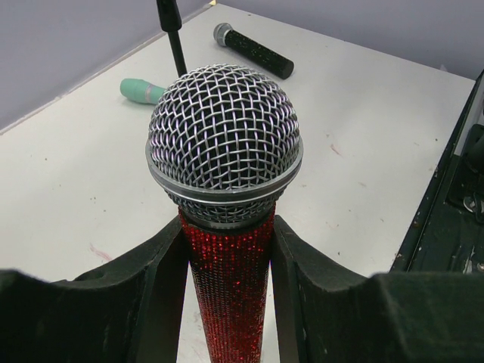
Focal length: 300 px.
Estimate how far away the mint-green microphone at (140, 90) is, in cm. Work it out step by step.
Physical size ≈ 4.4 cm
Edge pixels: (137, 102), (144, 81)
Apparent size = √((144 − 137)² + (102 − 81)²) = 22 px
Depth = focal length × physical size / apparent size = 300 × 4.4 / 22 = 60.0 cm
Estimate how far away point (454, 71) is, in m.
0.674
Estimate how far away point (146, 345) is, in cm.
8.0
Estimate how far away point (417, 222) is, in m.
0.432
